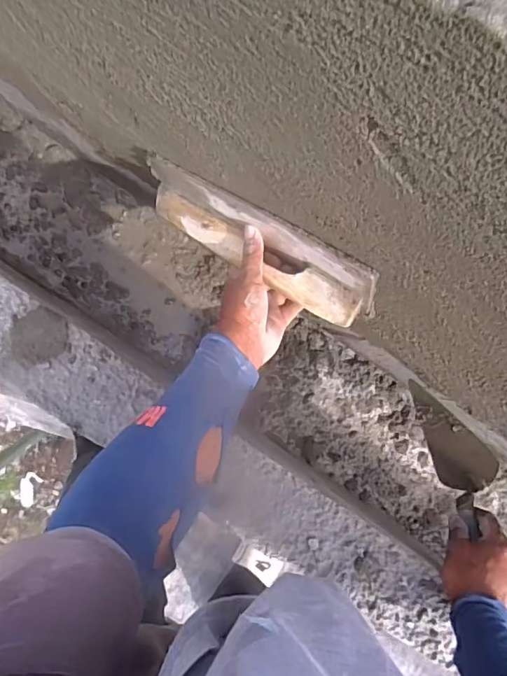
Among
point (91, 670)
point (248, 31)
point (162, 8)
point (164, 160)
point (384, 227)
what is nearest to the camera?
point (91, 670)

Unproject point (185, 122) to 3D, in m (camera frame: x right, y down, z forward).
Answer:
(-0.057, -0.181, 0.402)

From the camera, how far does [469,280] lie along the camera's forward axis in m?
0.351

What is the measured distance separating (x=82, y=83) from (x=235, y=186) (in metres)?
0.181

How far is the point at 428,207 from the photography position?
0.969ft

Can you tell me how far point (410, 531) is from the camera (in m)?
0.875

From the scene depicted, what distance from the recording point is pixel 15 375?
0.524 metres

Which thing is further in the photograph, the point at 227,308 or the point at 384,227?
the point at 227,308

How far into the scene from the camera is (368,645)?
0.219 m

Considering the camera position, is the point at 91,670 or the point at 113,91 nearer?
the point at 91,670

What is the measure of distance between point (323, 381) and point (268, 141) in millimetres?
582

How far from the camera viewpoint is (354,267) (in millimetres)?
454

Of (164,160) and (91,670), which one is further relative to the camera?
(164,160)

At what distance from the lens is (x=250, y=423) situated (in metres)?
0.849

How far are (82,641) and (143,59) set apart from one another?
1.188 feet

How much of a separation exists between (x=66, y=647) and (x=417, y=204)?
11.98 inches

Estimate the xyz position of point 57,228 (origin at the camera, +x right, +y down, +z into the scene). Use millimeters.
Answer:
(-336, -188, 819)

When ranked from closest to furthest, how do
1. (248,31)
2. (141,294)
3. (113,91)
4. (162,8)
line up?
(248,31) → (162,8) → (113,91) → (141,294)

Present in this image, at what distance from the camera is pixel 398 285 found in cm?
44.4

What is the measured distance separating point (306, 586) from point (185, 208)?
442 mm

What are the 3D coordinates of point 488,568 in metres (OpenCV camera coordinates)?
(0.267, 0.263, 0.544)

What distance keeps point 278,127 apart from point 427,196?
0.357ft

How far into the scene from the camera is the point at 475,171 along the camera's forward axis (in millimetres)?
241
